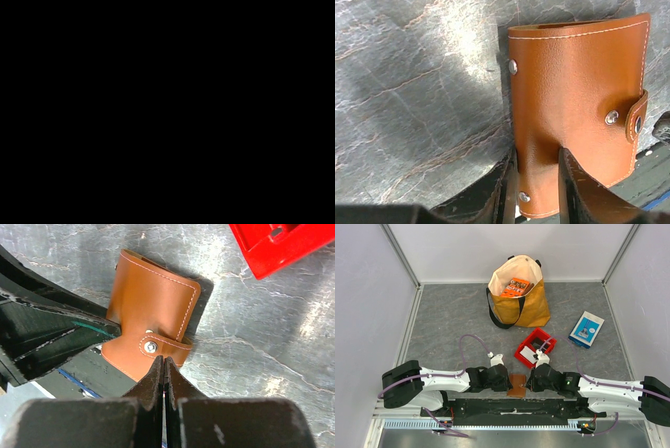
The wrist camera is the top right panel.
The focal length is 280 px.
What's the horizontal offset of the brown leather card holder at (573,98) from the tool tip in this view? (Unit: cm)
=> It comes to 1.7 centimetres right.
How far to go forward till I'm level with the brown leather card holder at (573,98)? (Unit: cm)
=> Approx. 1.3 centimetres.
